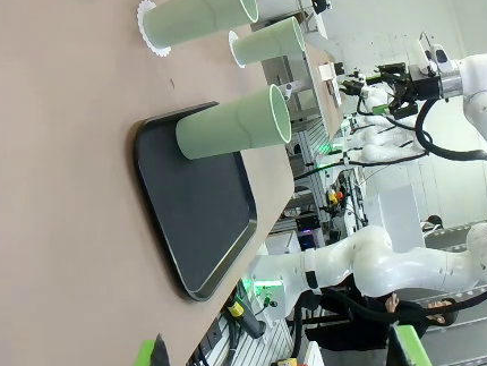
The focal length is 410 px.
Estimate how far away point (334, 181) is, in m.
2.738
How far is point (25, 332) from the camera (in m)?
0.286
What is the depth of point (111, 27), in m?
0.480
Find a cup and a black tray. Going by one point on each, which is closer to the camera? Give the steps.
Cup: pixel (256, 120), depth ~ 54.9 cm
Black tray: pixel (201, 203), depth ~ 63.3 cm
Compare the depths: 54.9 < 63.3
Closer: cup
